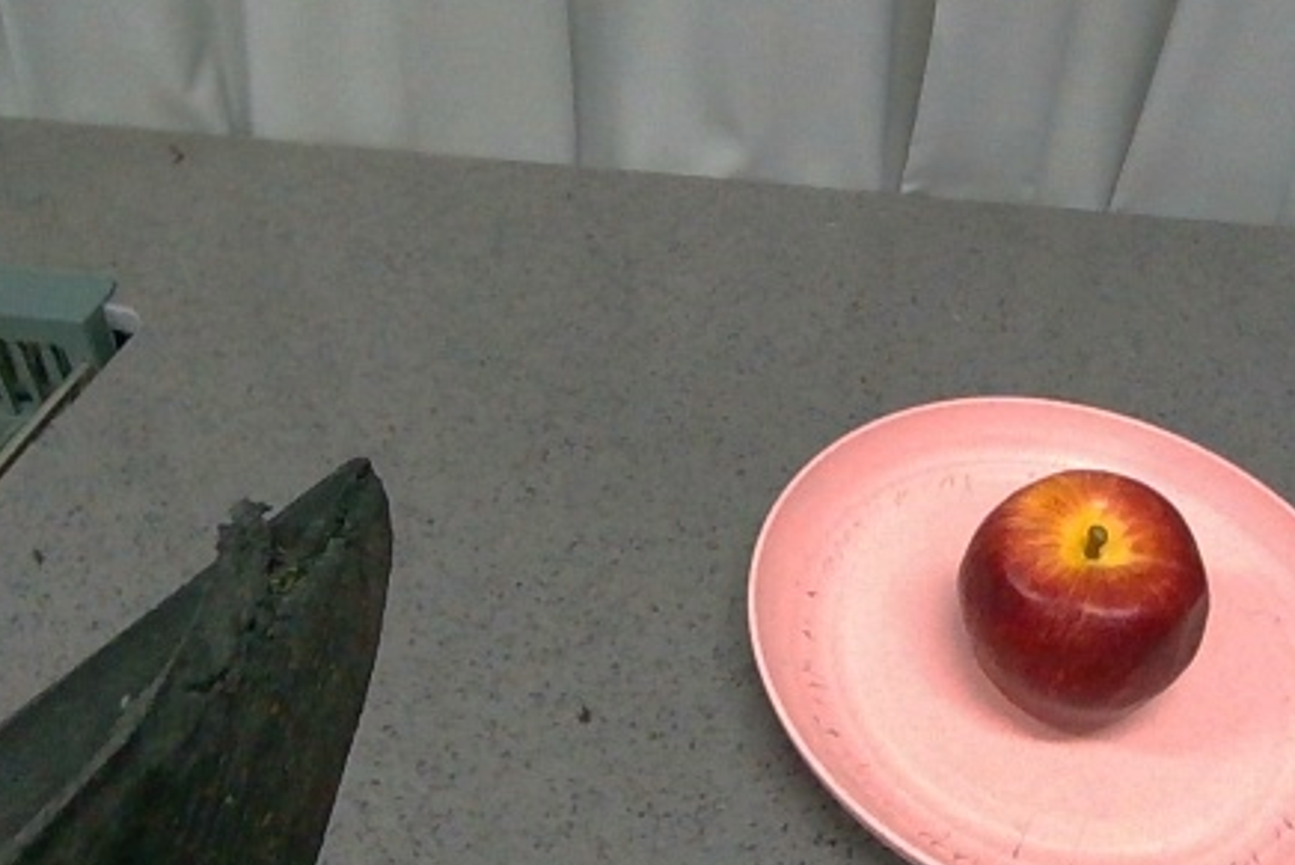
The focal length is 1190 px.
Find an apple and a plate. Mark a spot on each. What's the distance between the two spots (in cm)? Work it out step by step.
Apple: pixel (1082, 575), depth ~ 37.6 cm
Plate: pixel (1201, 815), depth ~ 38.2 cm
Difference in the image plane ~ 9.0 cm
Depth difference = 38.2 - 37.6 = 0.6 cm
Distance = sqrt(difference in the image plane**2 + depth difference**2) = sqrt(9.0**2 + 0.6**2) = 9.0 cm
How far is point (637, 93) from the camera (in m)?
0.717
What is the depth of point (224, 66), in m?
0.746
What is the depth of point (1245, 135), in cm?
68.4
